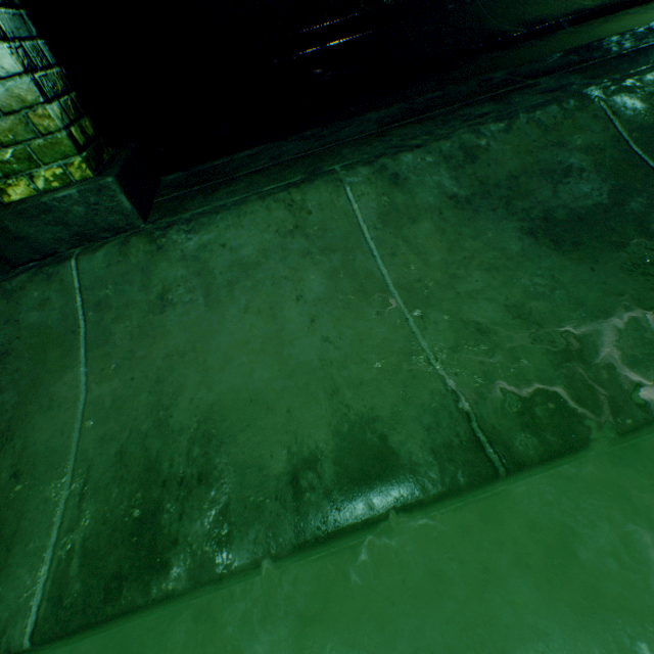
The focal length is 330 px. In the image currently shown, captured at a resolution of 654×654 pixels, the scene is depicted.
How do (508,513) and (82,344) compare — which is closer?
(508,513)

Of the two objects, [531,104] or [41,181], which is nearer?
[41,181]

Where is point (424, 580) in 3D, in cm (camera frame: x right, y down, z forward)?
(24, 64, 82)

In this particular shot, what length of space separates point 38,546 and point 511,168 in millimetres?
2187

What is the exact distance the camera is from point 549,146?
147 centimetres

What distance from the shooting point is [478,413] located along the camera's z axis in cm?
95

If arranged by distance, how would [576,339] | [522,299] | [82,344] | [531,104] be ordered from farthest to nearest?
[531,104], [82,344], [522,299], [576,339]

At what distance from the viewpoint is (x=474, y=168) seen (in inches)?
57.6

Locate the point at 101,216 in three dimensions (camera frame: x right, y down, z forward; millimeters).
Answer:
(-998, -491, 1448)

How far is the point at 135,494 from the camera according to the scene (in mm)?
989

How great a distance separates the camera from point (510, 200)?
140cm

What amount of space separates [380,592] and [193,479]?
23.5 inches

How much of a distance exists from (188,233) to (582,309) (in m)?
1.56

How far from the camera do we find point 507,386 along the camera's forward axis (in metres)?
0.98

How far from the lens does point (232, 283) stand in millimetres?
1373

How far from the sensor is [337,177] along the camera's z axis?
4.87 feet

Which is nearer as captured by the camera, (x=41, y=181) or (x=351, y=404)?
(x=351, y=404)

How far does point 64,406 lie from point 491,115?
2.26 meters

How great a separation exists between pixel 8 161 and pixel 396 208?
1611mm

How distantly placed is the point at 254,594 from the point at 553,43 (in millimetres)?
6359

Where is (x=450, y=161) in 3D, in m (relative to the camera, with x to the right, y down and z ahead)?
(0.56, -0.75, 1.48)

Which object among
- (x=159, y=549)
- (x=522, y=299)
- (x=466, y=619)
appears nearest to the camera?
(x=466, y=619)

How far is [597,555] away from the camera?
2.58 feet
